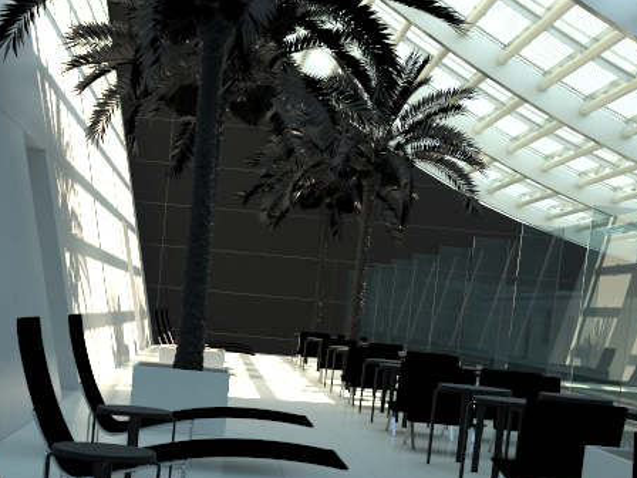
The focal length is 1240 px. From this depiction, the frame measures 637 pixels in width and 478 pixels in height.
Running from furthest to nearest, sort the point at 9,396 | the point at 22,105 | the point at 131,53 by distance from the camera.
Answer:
1. the point at 131,53
2. the point at 22,105
3. the point at 9,396

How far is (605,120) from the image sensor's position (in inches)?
1020

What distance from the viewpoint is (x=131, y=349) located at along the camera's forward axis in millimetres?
27842

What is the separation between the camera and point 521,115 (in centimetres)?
2901

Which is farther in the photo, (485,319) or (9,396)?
(485,319)

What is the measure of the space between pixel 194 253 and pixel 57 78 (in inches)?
310

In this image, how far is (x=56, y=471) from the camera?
8.92 metres

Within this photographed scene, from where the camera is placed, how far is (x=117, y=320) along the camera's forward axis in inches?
983

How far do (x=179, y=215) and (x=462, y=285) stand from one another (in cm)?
1768

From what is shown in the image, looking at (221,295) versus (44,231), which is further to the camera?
(221,295)

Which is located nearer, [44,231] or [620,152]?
[44,231]

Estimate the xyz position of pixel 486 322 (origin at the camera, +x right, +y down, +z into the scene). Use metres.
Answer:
(2.45, 1.24, 18.55)

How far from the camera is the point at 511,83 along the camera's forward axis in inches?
1016

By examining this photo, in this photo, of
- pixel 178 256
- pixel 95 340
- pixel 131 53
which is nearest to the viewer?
pixel 131 53

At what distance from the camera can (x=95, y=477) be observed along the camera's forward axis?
6167 mm

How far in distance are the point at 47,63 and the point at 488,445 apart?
8.99 m

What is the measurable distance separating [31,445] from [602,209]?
621 centimetres

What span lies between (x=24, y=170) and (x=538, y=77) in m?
13.8

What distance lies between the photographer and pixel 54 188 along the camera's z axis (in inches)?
684

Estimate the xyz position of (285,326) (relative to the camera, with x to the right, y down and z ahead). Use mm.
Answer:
(-1009, 2645, 37863)

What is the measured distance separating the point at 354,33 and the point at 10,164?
390 centimetres

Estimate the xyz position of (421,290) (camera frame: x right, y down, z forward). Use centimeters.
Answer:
(196, 102, 2423)

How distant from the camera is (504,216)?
38.6 metres
